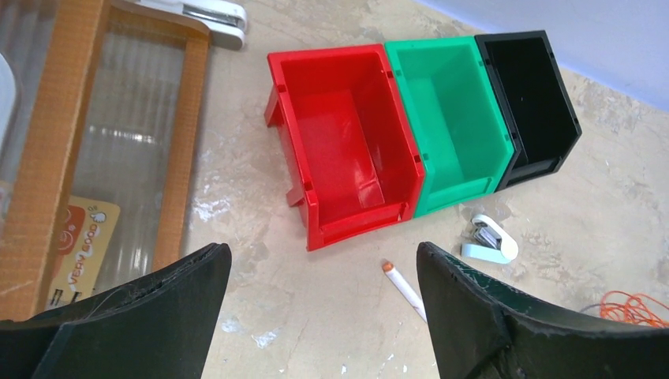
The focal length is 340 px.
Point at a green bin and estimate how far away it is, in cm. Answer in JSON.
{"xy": [454, 114], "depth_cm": 42.6}
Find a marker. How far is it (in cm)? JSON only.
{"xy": [391, 272], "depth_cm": 37.9}
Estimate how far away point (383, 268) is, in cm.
37.8
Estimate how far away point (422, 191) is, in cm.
34.3
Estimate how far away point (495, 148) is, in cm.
38.2
